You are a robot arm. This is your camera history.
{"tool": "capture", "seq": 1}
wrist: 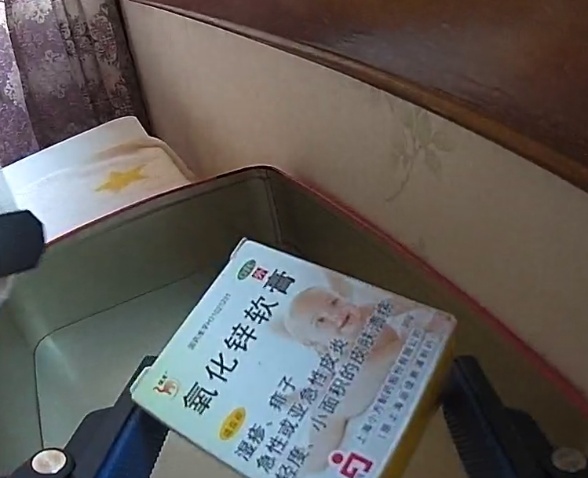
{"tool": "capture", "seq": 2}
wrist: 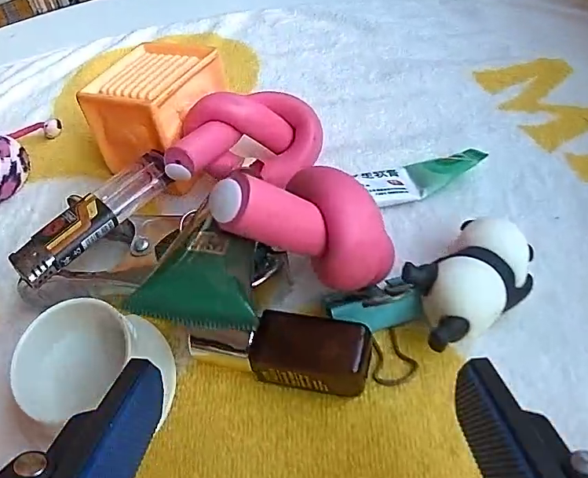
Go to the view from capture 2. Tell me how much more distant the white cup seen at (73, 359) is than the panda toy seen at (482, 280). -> 1.0 in
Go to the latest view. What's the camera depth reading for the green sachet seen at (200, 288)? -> 4.1 in
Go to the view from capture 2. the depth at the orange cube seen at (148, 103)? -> 7.4 in
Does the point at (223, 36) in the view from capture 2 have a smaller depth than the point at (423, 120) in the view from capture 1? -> No
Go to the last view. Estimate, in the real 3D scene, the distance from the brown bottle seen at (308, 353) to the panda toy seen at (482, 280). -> 2.3 in
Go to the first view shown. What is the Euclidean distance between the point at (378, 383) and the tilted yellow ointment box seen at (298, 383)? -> 0.6 in
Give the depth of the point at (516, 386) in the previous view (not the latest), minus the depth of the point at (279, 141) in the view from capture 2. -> -2.9 in
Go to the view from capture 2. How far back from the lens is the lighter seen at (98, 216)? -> 7.1 in
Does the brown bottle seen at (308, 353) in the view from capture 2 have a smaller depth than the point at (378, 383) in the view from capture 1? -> No
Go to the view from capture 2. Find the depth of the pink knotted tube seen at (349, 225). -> 5.1 in
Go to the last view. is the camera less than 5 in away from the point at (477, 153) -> No
